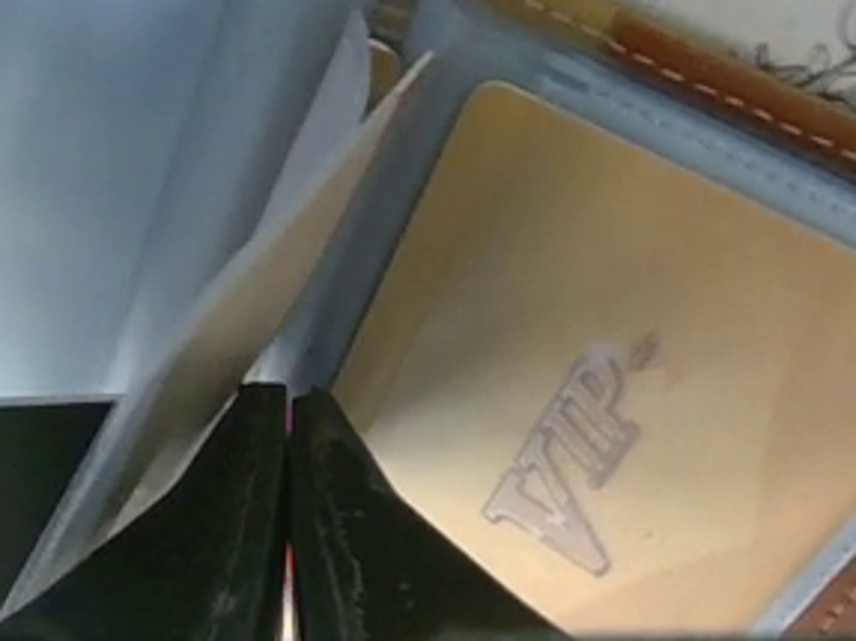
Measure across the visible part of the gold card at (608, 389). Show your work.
True size ≈ 5.6 cm
Edges: (382, 281), (855, 509)
Size in the image = √((855 - 382)² + (509 - 281)²) = 525 px
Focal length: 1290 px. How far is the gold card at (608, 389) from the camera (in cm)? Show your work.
Depth = focal length · true size / size in the image = 1290 · 5.6 / 525 = 13.8 cm
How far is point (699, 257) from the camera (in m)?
0.13
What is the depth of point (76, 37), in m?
0.13
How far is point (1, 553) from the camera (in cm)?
10.3
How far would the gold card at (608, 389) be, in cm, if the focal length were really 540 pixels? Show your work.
Depth = focal length · true size / size in the image = 540 · 5.6 / 525 = 5.8 cm
